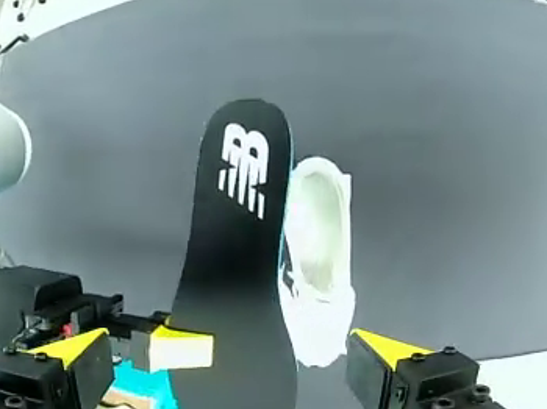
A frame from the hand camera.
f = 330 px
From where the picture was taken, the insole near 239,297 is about 7.7 inches away.
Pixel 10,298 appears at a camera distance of 6.5 inches.
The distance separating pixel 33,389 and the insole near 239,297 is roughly 5.8 inches.
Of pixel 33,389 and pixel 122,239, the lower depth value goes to pixel 33,389.
